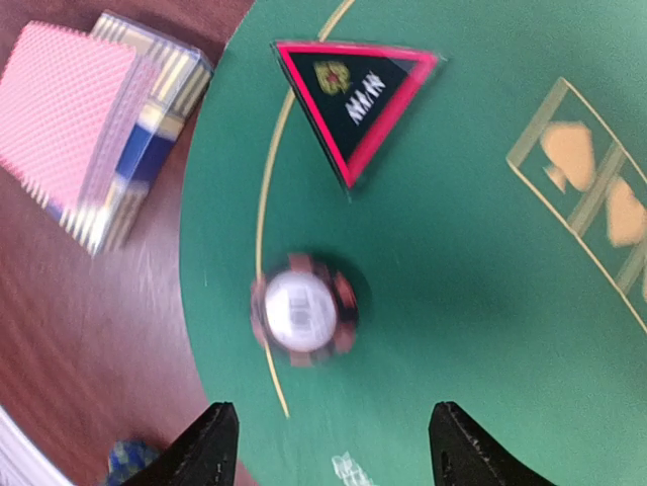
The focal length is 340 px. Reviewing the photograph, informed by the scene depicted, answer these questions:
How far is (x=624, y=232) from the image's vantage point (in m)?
0.12

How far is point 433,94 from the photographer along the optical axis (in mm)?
123

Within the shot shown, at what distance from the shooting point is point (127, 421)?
0.15 meters

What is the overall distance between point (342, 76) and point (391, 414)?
14.0 centimetres

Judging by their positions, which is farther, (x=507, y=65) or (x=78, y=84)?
(x=507, y=65)

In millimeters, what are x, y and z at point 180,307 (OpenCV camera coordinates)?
(-65, 29, 140)

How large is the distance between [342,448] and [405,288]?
8.2 centimetres

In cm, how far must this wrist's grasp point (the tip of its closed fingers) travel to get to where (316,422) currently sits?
5.5

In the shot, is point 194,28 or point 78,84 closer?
point 78,84

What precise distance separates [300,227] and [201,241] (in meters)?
0.04

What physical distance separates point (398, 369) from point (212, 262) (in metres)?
0.09

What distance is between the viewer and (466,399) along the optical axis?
0.443 ft

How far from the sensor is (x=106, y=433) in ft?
0.50

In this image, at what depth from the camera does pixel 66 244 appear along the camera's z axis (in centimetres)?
14.1

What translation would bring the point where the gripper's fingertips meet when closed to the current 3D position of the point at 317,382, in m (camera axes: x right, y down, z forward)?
(-0.006, 0.005, 0.045)

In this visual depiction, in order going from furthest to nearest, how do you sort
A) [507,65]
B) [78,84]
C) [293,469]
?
1. [293,469]
2. [507,65]
3. [78,84]

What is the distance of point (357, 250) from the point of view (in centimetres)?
13.1

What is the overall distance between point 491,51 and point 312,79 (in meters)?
0.08

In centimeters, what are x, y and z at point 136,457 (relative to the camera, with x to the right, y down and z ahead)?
(-10.4, 11.7, 14.0)

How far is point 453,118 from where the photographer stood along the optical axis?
0.12m

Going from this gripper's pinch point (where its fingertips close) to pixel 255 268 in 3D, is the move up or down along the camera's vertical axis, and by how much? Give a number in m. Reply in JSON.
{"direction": "up", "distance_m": 0.043}

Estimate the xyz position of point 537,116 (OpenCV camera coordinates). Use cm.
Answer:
(8.9, -5.3, 12.1)

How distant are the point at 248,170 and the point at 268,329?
2.42 inches

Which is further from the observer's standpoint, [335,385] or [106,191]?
[335,385]

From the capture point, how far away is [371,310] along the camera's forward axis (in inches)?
5.23

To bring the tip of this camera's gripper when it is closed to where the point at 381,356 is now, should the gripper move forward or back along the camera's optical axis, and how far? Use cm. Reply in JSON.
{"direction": "forward", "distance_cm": 4.3}

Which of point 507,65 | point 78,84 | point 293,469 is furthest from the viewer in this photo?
point 293,469
